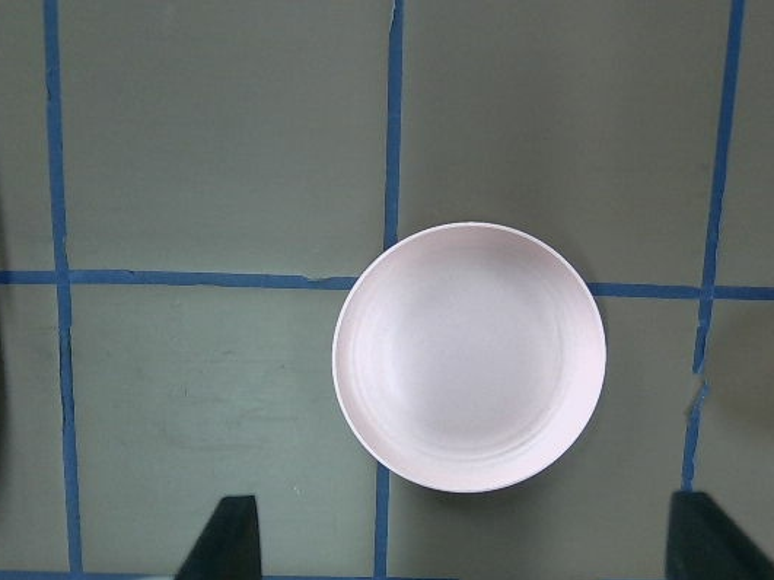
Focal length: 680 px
1. would the bowl at pixel (470,334) be more than 100 mm across
Reply YES or NO.
YES.
